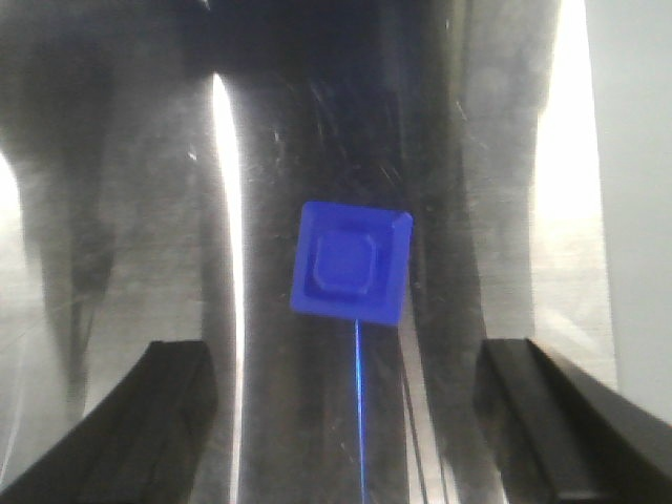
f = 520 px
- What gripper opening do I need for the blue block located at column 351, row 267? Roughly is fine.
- Side to side, the width of the blue block located at column 351, row 267 is about 46 millimetres.
